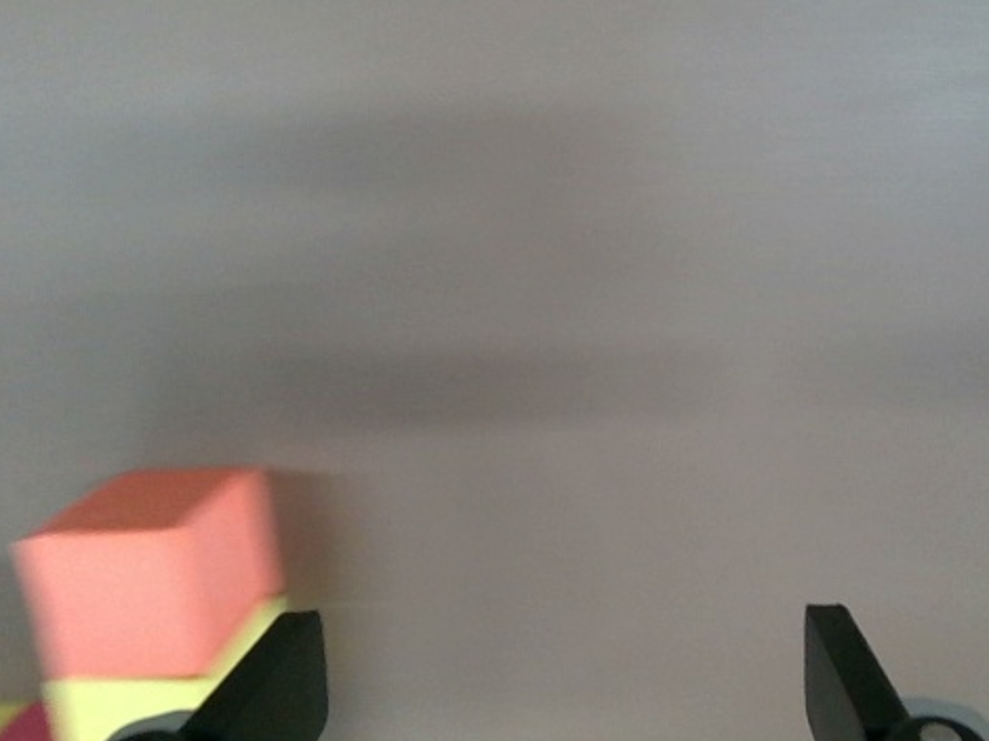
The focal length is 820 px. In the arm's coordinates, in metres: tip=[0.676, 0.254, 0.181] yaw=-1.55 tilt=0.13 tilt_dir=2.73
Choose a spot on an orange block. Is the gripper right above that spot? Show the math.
Orange block: at (148, 567)
Going straight down, the gripper lands at: (612, 365)
Gap right in the picture ≈ -0.173 m
Gap up in the picture ≈ -0.061 m
Picture right, in the arm's axes = (cos(yaw), sin(yaw)) = (cos(-1.55), sin(-1.55)) = (0.021, -1.000)
Picture up, in the arm's axes = (-sin(yaw), cos(yaw)) = (1.000, 0.021)
Move = gap right * picture right + gap up * picture up = -0.173 * (0.021, -1.000) + (-0.061) * (1.000, 0.021) = (-0.065, 0.172) m
Target = tip + move = (0.676, 0.254) + (-0.065, 0.172) = (0.611, 0.426) m
Length of the move = sqrt((-0.065)^2 + 0.172^2) = 0.184 m
Lined up (within 0.02 m)? 0.184 >= 0.02, so no
